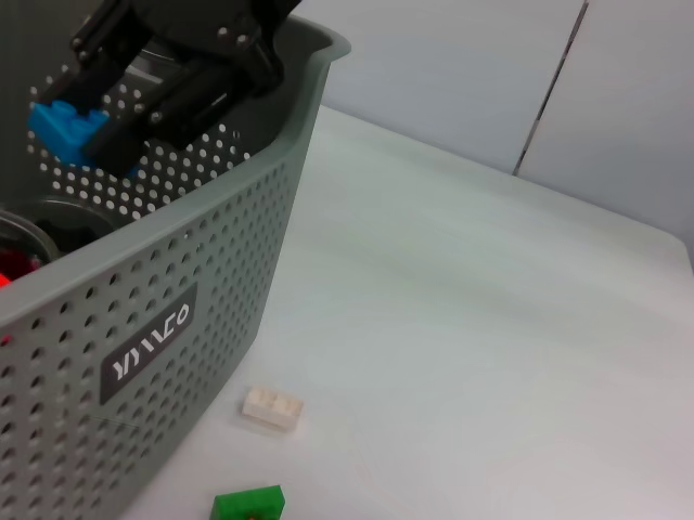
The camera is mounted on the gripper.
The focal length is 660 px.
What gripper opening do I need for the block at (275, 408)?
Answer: 2 centimetres.
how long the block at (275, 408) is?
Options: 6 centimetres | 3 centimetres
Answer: 3 centimetres
